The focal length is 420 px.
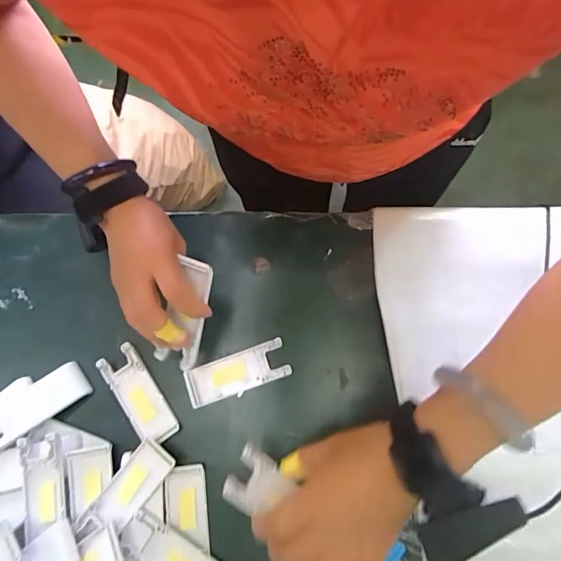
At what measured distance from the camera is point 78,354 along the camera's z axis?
44.0 centimetres

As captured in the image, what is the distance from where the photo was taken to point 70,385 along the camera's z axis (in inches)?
16.97

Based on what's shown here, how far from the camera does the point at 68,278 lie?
46.6cm

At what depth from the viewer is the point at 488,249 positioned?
1.463 feet

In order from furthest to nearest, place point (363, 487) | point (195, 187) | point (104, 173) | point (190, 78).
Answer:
point (195, 187) → point (104, 173) → point (363, 487) → point (190, 78)

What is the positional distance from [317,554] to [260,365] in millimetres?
182

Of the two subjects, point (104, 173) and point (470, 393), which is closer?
point (470, 393)

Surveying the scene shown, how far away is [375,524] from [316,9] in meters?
0.31

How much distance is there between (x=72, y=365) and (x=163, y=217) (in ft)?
0.62

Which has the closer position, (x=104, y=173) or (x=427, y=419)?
(x=427, y=419)

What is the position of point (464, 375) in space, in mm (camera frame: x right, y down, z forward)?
(128, 67, 290)

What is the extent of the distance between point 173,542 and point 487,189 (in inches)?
45.87

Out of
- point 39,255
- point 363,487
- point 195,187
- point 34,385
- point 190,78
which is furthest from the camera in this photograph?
point 195,187

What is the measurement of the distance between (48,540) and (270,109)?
41.1cm

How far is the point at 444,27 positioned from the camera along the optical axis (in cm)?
20.2

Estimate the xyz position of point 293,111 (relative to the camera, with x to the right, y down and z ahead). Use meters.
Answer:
(0.009, -0.112, 0.275)

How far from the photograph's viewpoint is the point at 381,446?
11.73 inches

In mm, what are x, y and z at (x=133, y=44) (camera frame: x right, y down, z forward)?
(-86, -137, 242)

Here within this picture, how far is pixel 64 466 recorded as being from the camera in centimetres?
39.1

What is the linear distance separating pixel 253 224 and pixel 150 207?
0.430 ft

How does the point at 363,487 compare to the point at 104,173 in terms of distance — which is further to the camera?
the point at 104,173

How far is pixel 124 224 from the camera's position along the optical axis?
0.38m

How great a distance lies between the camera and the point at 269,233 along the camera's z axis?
0.48 metres
